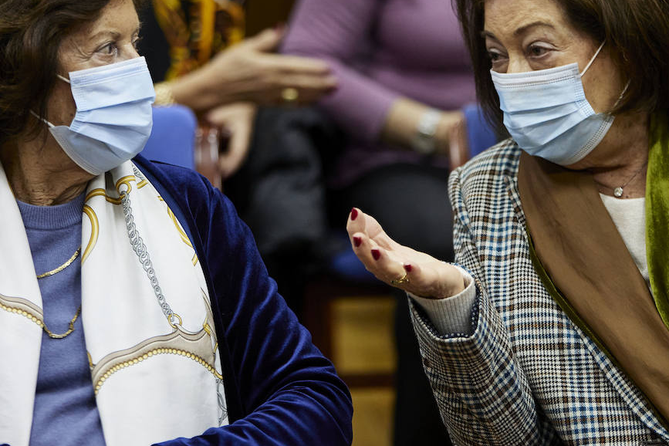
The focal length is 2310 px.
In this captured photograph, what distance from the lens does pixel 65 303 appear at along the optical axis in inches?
134

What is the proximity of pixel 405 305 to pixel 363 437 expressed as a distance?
6.16ft

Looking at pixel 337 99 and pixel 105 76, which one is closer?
pixel 105 76

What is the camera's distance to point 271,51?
6086 millimetres

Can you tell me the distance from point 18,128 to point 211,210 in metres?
0.37

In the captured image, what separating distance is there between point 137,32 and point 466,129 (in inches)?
47.7

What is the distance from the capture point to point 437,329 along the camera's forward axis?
3.30 metres

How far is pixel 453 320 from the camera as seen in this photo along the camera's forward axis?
10.7 feet

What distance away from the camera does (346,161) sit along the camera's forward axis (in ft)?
20.1

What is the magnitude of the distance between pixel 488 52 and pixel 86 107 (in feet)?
2.43

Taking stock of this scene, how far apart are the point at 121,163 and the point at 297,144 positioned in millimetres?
2299

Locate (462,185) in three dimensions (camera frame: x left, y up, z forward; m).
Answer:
(-0.22, 0.06, 3.90)

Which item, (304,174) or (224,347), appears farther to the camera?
(304,174)

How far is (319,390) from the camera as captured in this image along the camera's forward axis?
3441 millimetres

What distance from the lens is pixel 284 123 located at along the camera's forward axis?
5958mm

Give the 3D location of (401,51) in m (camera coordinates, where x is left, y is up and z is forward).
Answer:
(-0.17, 0.44, 5.99)

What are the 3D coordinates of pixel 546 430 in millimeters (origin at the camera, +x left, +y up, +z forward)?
(-328, -321, 3580)

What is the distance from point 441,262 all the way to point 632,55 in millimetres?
578

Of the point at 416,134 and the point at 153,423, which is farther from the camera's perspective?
the point at 416,134

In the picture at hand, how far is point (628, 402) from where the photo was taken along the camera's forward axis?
3.46m

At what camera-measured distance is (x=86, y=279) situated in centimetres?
335
